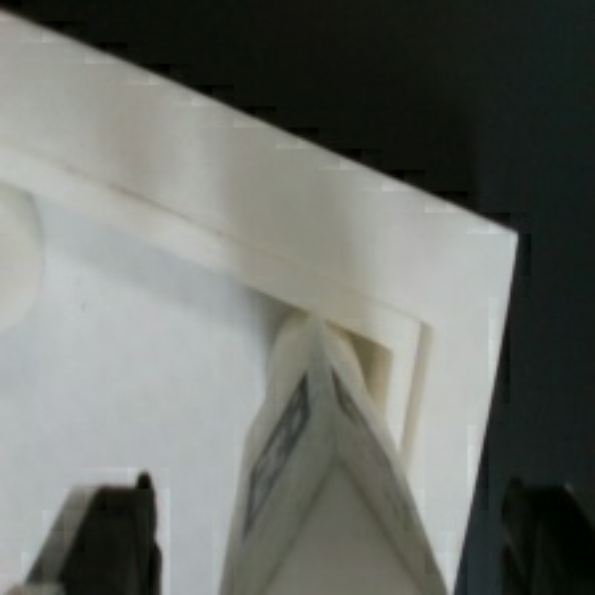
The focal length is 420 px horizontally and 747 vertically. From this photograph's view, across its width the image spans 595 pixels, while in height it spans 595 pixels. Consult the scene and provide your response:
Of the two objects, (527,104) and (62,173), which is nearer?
(62,173)

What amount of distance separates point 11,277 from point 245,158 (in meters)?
0.085

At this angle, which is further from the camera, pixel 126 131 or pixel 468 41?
pixel 468 41

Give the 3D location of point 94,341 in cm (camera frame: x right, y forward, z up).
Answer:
(-7.2, 14.7, -1.0)

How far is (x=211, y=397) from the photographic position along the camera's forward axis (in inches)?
5.87

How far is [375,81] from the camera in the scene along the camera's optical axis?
0.463ft

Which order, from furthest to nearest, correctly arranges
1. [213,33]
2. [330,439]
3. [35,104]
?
1. [213,33]
2. [35,104]
3. [330,439]

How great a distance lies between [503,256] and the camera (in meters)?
0.119

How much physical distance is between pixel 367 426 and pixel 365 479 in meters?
0.026

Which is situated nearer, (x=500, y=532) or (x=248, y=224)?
(x=248, y=224)

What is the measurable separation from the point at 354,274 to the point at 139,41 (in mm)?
84

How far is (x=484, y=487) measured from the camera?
0.156 m

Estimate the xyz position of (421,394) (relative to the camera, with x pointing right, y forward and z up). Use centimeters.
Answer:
(3.5, 12.3, -1.7)

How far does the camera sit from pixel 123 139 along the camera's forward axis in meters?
0.115

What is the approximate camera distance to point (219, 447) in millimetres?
151

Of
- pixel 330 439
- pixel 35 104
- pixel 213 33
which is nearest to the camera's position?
pixel 330 439

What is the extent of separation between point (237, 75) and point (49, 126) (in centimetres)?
5.6

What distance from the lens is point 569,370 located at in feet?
0.496

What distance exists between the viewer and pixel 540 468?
155 mm

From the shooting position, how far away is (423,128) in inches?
5.62

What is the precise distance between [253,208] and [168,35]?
0.170 ft

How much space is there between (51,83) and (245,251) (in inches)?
2.26

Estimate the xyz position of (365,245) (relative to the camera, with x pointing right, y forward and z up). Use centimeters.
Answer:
(1.8, 11.8, 0.7)
